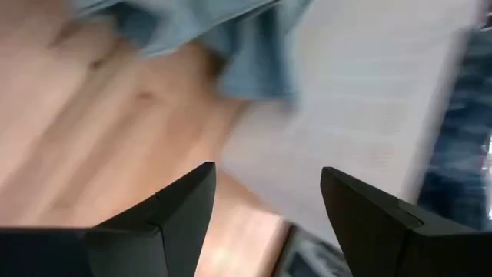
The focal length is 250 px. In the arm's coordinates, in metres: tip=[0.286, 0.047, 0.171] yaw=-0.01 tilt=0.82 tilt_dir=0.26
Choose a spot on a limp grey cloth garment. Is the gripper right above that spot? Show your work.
Limp grey cloth garment: at (243, 27)
Where the gripper would land: (122, 135)
Error right in the image ≈ 0.117 m
Error up in the image ≈ 0.109 m
Image right, in the arm's axes = (cos(yaw), sin(yaw)) = (cos(-0.01), sin(-0.01)) = (1.000, -0.010)
Image up, in the arm's axes = (-sin(yaw), cos(yaw)) = (0.010, 1.000)
Move = error right · image right + error up · image up = 0.117 · (1.000, -0.010) + 0.109 · (0.010, 1.000) = (0.118, 0.108) m
New position = tip + move = (0.286, 0.047) + (0.118, 0.108) = (0.404, 0.155) m
Length of the move = √(0.118² + 0.108²) = 0.160 m
Lined up (within 0.02 m)? 0.160 ≥ 0.02, so no
